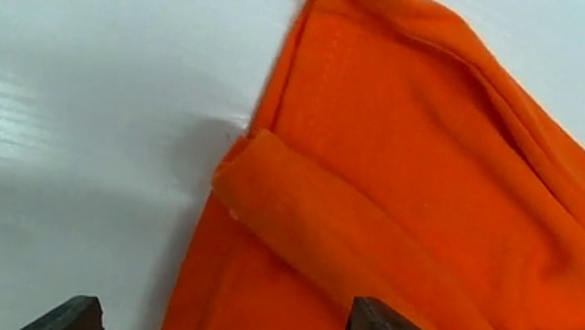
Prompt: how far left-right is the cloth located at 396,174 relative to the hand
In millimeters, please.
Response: Right: 57 millimeters.

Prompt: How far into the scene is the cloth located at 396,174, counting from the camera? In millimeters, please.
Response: 214 millimeters.

